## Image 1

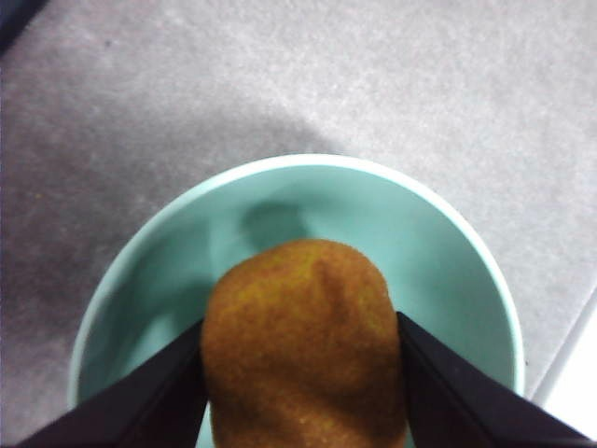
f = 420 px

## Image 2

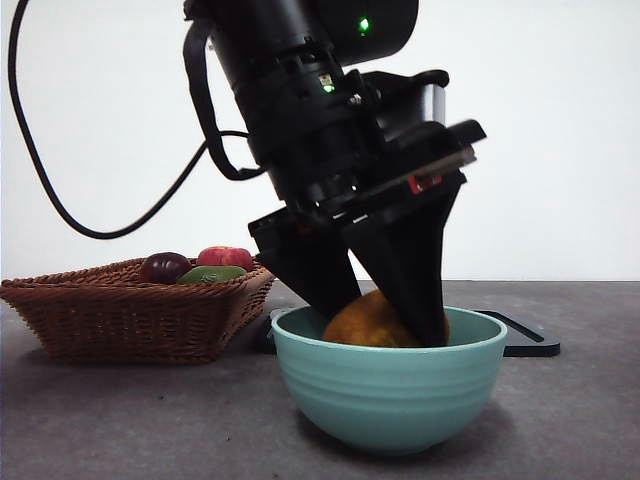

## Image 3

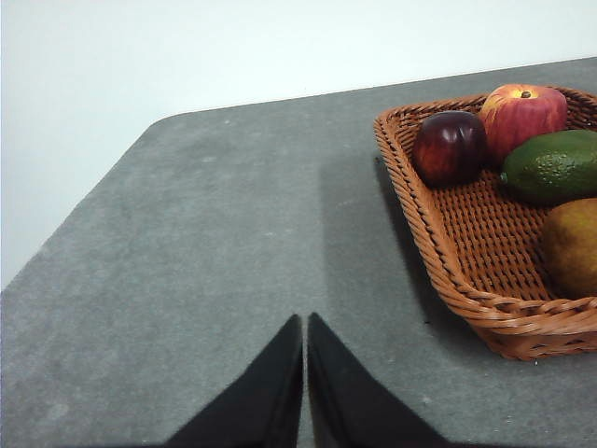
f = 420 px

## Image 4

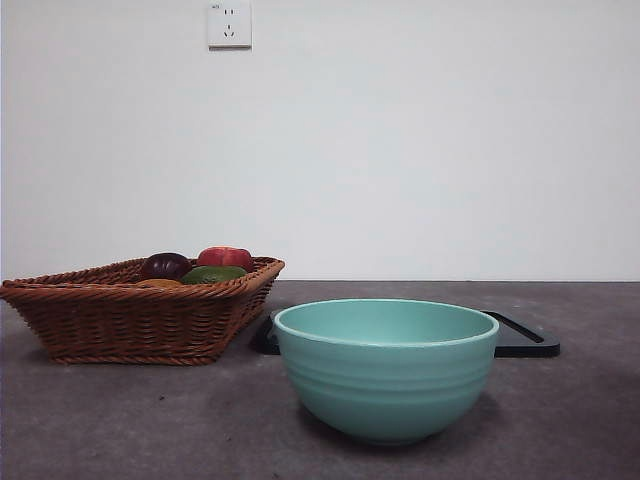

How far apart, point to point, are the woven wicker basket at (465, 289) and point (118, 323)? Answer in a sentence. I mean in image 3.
The distance of the woven wicker basket at (465, 289) from point (118, 323) is about 237 mm.
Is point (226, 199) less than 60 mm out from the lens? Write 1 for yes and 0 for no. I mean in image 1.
0
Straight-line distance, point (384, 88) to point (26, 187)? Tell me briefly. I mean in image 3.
Straight-line distance, point (384, 88) to point (26, 187): 666 mm.
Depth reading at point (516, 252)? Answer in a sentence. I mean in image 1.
From the lens, point (516, 252) is about 187 mm away.
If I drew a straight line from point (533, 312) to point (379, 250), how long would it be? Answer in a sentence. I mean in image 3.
The estimated distance from point (379, 250) to point (533, 312) is 153 mm.
